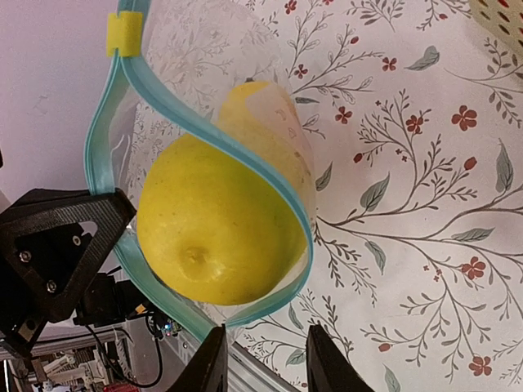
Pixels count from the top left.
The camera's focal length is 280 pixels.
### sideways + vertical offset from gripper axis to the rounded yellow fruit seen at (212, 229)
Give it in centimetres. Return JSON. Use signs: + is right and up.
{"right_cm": -1.7, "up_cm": 4.0}

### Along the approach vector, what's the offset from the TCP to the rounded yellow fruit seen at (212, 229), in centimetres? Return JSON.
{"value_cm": 1.3}

